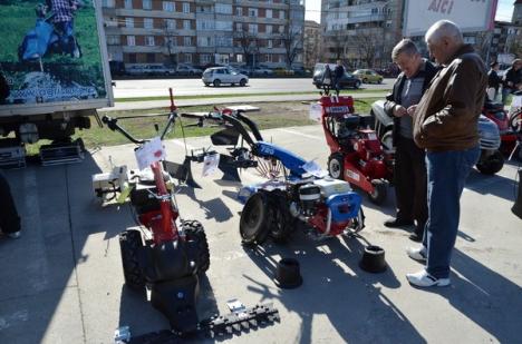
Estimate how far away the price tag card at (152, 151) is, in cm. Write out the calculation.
Endpoints: (136, 160), (164, 146)
Physical size ≈ 21.5 cm
Apparent size = √((164 − 136)² + (160 − 146)²) = 31 px
Focal length ≈ 400 px
Depth = focal length × physical size ÷ apparent size = 400 × 21.5 ÷ 31 = 277.4 cm
